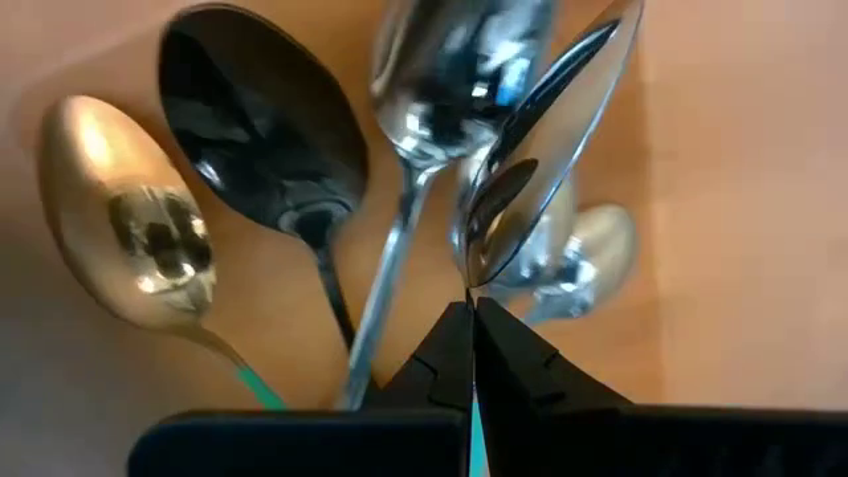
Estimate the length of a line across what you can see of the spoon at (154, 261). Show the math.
True size ≈ 3.7 cm
Edge pixels: (90, 292), (207, 237)
Size in pixels = √((207 - 90)² + (292 - 237)²) = 129 px
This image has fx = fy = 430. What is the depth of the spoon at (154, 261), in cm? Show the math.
Distance = focal length × true size / size in pixels = 430 × 3.7 / 129 = 12.3 cm
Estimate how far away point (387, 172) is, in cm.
12.9
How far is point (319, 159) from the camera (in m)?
0.112
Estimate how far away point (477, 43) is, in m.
0.099
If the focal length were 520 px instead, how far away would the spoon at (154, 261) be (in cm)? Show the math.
Distance = focal length × true size / size in pixels = 520 × 3.7 / 129 = 14.9 cm
